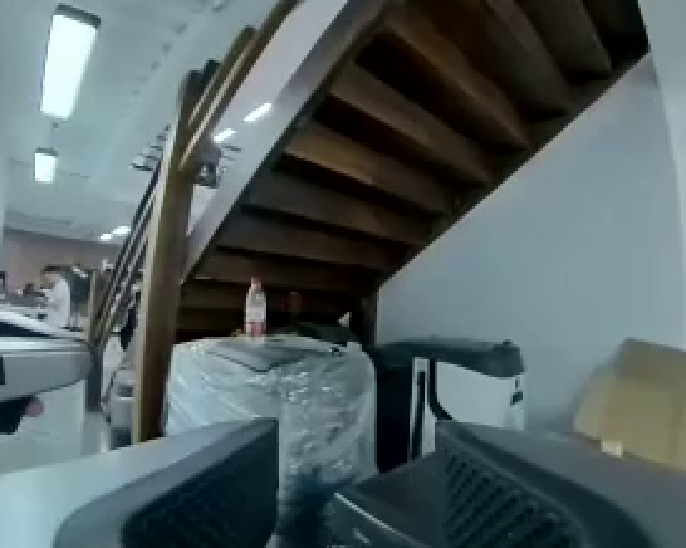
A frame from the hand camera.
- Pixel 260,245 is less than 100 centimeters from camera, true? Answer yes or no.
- no
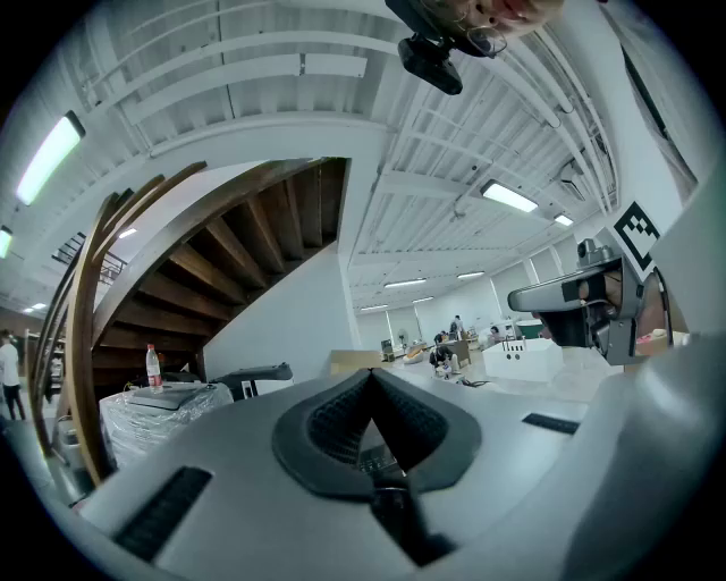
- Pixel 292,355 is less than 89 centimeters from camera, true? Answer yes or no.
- no
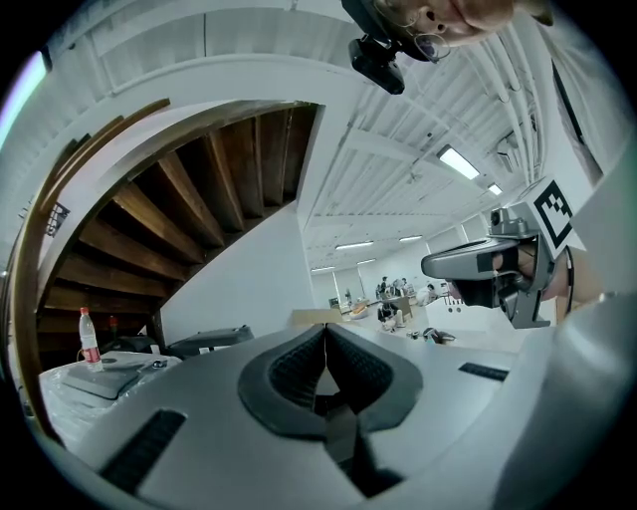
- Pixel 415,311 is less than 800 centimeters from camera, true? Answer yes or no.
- yes
